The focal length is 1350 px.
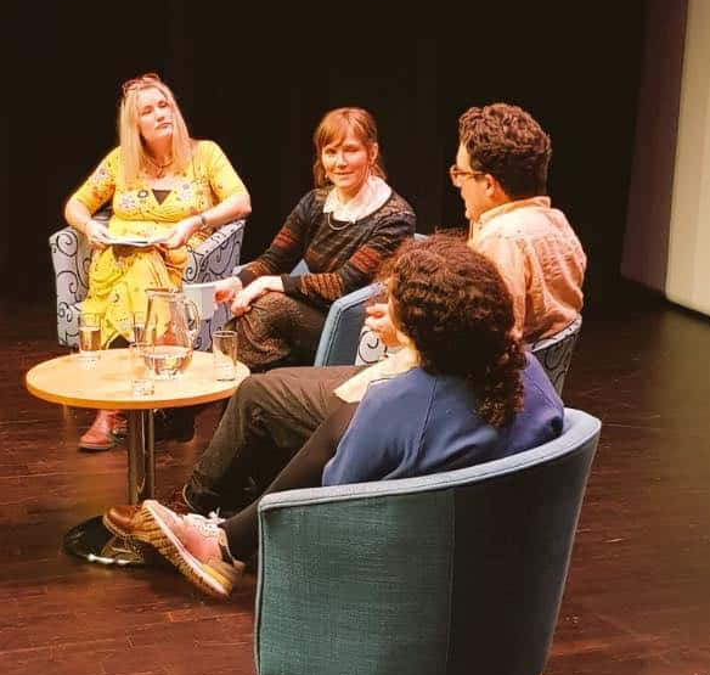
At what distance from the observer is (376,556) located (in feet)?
7.47

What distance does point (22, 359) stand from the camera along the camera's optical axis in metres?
5.96

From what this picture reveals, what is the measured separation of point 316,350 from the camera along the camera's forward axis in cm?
437

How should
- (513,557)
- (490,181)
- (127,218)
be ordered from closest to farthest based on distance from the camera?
(513,557)
(490,181)
(127,218)

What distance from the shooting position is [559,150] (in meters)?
7.78

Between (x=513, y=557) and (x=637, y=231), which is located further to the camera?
(x=637, y=231)

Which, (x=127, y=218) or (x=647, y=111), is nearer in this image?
(x=127, y=218)

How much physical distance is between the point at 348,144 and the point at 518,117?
1012 millimetres

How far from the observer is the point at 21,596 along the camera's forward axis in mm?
3493

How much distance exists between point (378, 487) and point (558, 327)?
118 cm

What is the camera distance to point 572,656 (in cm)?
320

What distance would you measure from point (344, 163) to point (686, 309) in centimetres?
360

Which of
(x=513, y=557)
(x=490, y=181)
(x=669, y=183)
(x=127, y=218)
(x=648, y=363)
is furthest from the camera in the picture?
(x=669, y=183)

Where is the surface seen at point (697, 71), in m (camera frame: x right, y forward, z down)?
(1.82, 7.17, -1.41)

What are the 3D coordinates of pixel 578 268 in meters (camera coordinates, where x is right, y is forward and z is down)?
(0.55, 3.34, -0.17)

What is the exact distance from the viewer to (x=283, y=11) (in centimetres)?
743

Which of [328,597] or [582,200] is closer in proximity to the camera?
[328,597]

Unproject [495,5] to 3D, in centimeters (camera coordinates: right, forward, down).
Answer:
(78, 754, -185)

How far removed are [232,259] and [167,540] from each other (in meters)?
2.20

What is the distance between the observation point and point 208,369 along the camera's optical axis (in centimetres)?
381

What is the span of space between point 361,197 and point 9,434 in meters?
1.57

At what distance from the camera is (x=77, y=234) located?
523 cm

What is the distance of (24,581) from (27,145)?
4321 mm
